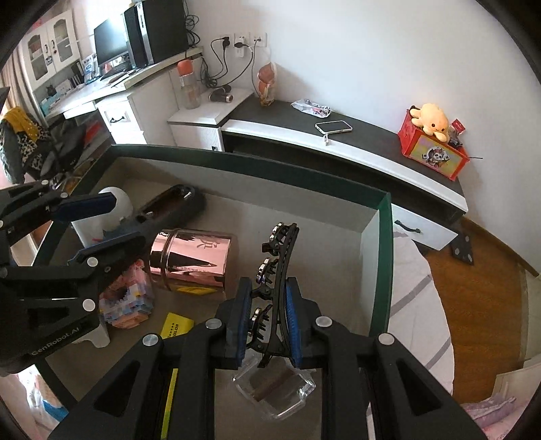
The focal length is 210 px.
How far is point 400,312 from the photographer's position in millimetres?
136

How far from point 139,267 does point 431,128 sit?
3.229 ft

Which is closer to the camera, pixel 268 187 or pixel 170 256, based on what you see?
pixel 170 256

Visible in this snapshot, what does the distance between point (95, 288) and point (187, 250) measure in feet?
0.199

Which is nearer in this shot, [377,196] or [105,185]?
[377,196]

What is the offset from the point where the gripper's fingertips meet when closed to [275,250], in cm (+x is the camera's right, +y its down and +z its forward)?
(0.5, -2.5, 0.1)

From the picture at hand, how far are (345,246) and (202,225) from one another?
12.5cm

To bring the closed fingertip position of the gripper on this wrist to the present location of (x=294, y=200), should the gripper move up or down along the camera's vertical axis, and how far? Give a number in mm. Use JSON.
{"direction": "up", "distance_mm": 62}

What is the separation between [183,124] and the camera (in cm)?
81.6

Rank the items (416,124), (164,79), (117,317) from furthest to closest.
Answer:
(164,79) > (416,124) > (117,317)

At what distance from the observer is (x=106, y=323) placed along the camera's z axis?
12.7 centimetres

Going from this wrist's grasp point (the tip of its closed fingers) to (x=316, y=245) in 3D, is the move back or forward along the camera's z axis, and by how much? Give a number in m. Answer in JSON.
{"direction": "forward", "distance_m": 0.040}

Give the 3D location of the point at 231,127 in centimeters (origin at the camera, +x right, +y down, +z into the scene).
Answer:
(-15.0, -44.3, 79.9)

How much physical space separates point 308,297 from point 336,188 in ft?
0.272

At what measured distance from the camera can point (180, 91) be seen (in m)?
0.774

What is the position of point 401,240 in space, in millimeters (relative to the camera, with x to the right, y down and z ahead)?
(134, 8, 177)

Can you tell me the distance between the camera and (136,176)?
204 mm

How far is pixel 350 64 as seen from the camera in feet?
2.126

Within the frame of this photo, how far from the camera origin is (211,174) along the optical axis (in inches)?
6.77

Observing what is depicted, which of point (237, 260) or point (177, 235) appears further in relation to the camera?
point (237, 260)

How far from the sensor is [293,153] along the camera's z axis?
2.643 feet

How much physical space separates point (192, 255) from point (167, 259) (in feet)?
0.055

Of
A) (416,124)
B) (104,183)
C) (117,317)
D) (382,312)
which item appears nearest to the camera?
(382,312)

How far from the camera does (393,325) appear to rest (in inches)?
5.19

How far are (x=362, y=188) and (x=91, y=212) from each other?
203 millimetres

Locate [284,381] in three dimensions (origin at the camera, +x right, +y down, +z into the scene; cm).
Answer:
(1.2, 9.9, 11.2)

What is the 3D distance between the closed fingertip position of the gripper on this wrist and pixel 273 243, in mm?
29
